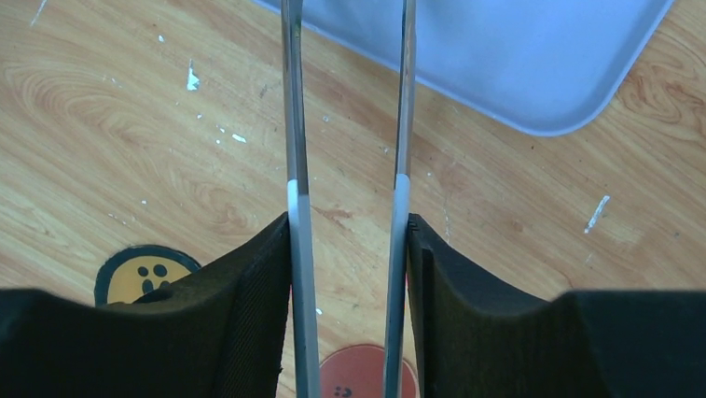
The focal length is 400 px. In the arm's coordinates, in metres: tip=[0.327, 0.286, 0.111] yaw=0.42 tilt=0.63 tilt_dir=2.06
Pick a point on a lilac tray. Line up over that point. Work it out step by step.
Lilac tray: at (538, 19)
Spot straight below the gripper: (366, 167)
Offset right in the image ≈ 0.091 m
Offset up in the image ≈ 0.083 m
Image right, in the arm's axes = (cos(yaw), sin(yaw)) = (cos(0.42), sin(0.42)) = (0.913, 0.408)
Image up, in the arm's axes = (-sin(yaw), cos(yaw)) = (-0.408, 0.913)
Move = offset right · image right + offset up · image up = 0.091 · (0.913, 0.408) + 0.083 · (-0.408, 0.913) = (0.049, 0.113) m
Target = tip + move = (0.327, 0.286) + (0.049, 0.113) = (0.376, 0.399) m
Distance to move = √(0.049² + 0.113²) = 0.123 m
Lined up before moving (within 0.02 m)? 0.123 ≥ 0.02, so no
